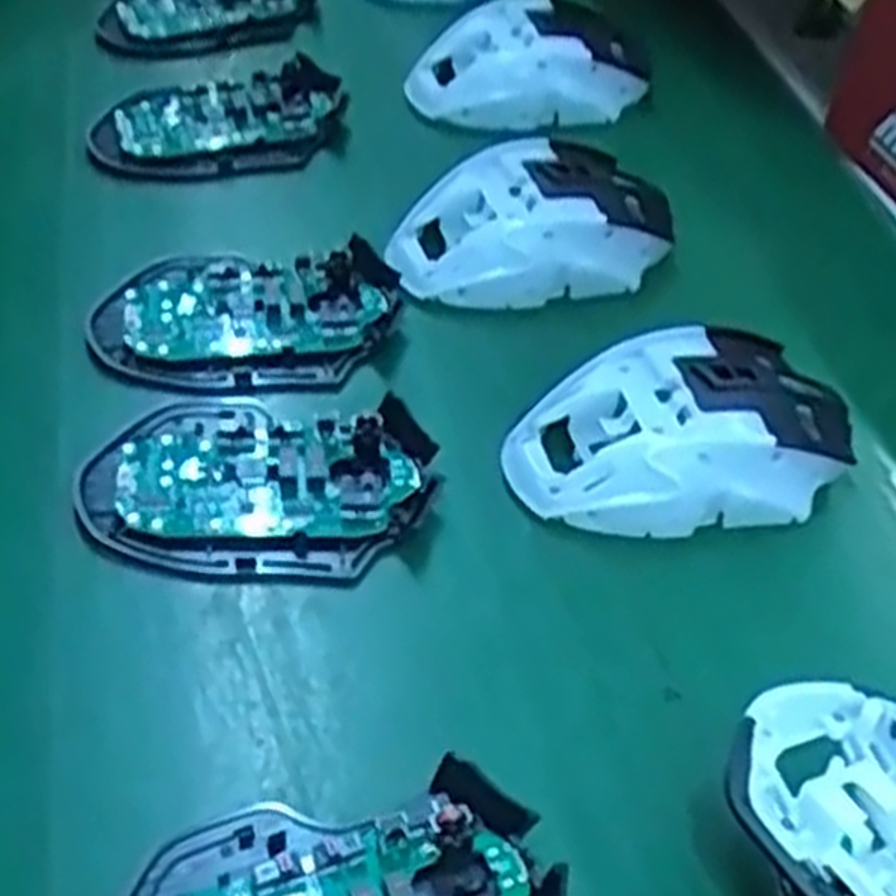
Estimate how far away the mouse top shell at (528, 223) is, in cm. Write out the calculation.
Edge pixels: (387, 243), (673, 243)
Physical size ≈ 11.5 cm
Size in the image = 673 − 387 = 286 px
Focal length ≈ 1180 px
Distance = focal length × physical size / size in the image = 1180 × 11.5 / 286 = 47.4 cm
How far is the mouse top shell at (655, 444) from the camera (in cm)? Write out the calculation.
Edge pixels: (500, 454), (848, 412)
Physical size ≈ 11.7 cm
Size in the image = √((848 − 500)² + (454 − 412)²) = 351 px
Distance = focal length × physical size / size in the image = 1180 × 11.7 / 351 = 39.3 cm
